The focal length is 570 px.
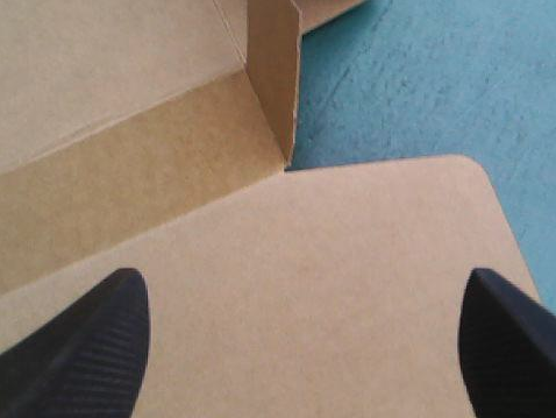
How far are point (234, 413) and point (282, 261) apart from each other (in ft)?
0.296

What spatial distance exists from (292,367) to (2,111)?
250mm

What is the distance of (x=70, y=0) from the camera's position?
1.272 feet

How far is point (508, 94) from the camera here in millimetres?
355

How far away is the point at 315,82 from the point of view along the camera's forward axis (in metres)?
0.368

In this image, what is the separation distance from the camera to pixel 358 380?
0.343 m

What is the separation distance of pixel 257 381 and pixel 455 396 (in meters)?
0.114

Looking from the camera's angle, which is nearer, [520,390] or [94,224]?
[520,390]

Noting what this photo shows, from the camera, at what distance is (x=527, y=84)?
0.355m

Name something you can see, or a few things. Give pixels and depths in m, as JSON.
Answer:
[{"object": "lid", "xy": [308, 255], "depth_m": 0.355}]

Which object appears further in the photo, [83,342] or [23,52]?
[23,52]

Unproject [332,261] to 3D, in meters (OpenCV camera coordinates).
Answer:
(0.033, 0.032, 0.354)

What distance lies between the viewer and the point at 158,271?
362mm

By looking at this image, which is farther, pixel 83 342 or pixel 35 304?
pixel 35 304

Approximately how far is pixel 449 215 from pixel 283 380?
140mm

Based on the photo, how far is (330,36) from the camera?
0.370m

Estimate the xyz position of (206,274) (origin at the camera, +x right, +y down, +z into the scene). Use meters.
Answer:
(-0.044, 0.040, 0.359)

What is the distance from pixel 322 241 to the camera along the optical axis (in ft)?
1.168
